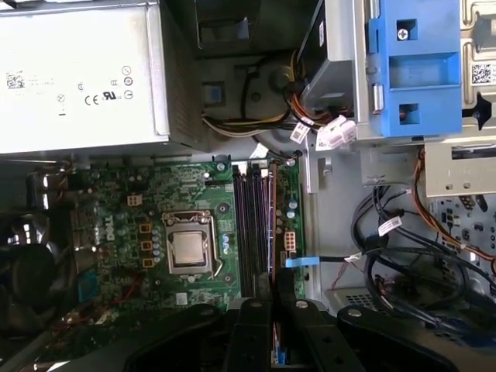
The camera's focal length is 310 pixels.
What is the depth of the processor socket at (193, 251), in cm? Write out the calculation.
Physical span ≈ 6.6 cm
Opposite edges: (188, 211), (196, 274)
Apparent span = √((196 − 188)² + (274 − 211)²) = 64 px
Distance = focal length × physical span ÷ apparent span = 310 × 6.6 ÷ 64 = 32.0 cm
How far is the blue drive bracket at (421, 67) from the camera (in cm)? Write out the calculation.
Physical span ≈ 4.7 cm
Opposite edges: (368, 68), (460, 67)
Apparent span = √((460 − 368)² + (68 − 67)²) = 92 px
Distance = focal length × physical span ÷ apparent span = 310 × 4.7 ÷ 92 = 15.8 cm
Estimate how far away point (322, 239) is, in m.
0.339
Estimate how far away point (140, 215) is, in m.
0.323
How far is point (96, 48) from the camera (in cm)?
17.1
